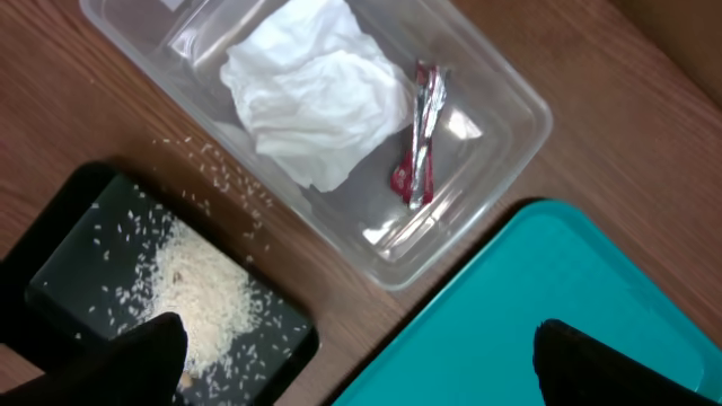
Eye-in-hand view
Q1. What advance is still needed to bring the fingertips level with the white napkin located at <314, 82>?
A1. That'd be 27.0 cm.

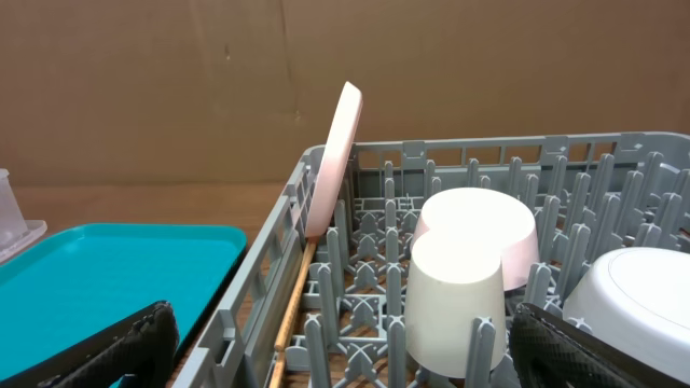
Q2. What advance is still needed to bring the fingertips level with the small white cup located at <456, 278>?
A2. That'd be 10.3 cm.

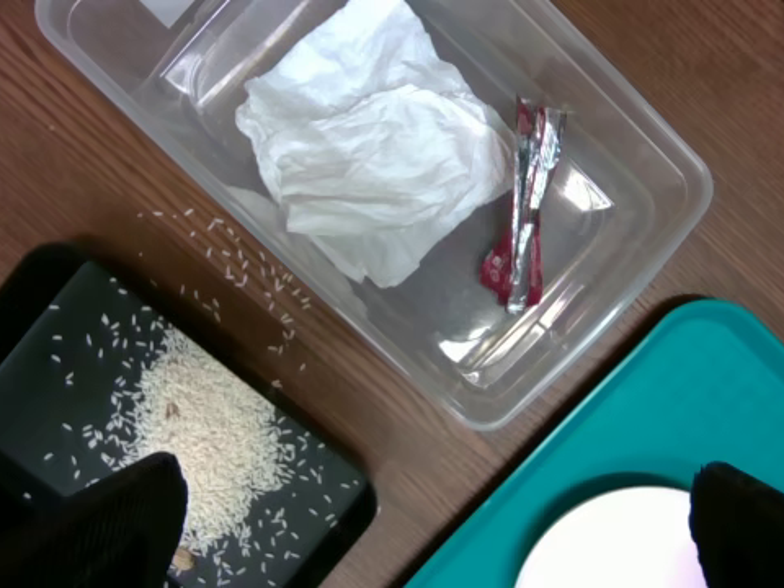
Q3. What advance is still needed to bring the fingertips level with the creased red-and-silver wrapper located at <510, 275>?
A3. That'd be 23.5 cm.

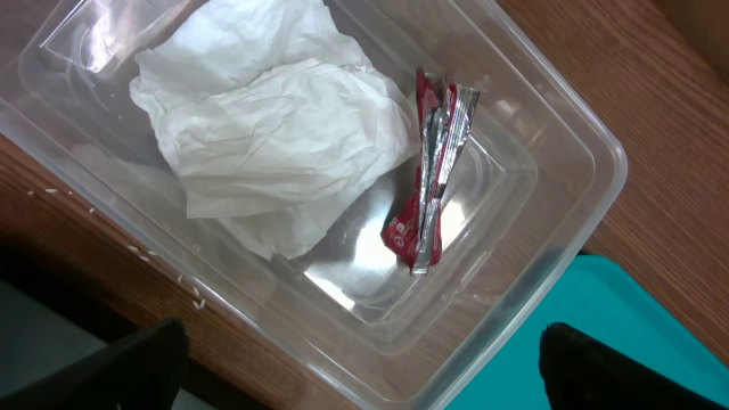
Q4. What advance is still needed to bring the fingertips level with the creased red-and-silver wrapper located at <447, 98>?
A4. That'd be 13.2 cm.

